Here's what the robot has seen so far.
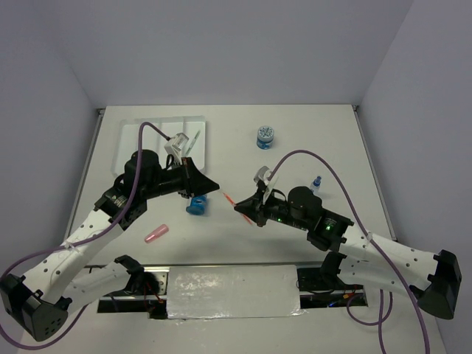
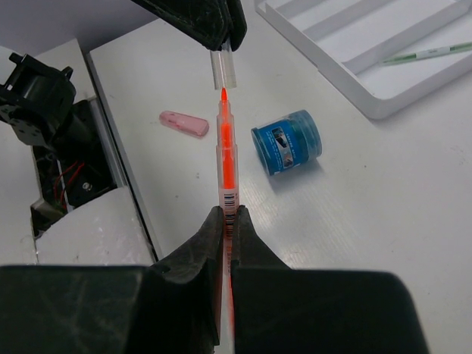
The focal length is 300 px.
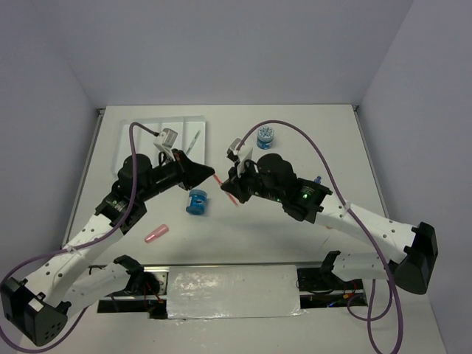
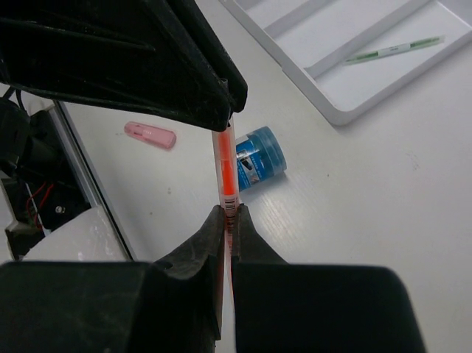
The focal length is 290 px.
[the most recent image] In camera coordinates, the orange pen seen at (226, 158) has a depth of 13 centimetres.
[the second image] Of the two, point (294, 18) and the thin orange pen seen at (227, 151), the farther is point (294, 18).
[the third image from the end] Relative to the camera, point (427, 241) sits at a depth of 32 centimetres.
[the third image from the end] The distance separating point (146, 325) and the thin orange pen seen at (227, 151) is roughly 11 centimetres.
